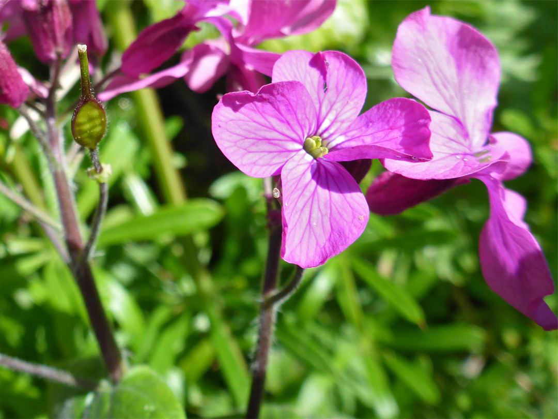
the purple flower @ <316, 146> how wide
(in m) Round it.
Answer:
That'd be about 0.02 meters.
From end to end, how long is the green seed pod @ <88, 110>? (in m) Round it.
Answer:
My estimate is 0.01 meters.
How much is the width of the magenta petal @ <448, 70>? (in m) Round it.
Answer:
Approximately 0.01 meters.
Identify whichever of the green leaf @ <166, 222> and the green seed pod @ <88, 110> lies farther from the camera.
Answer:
That's the green leaf.
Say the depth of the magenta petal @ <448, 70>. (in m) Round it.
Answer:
Maybe 0.09 meters.
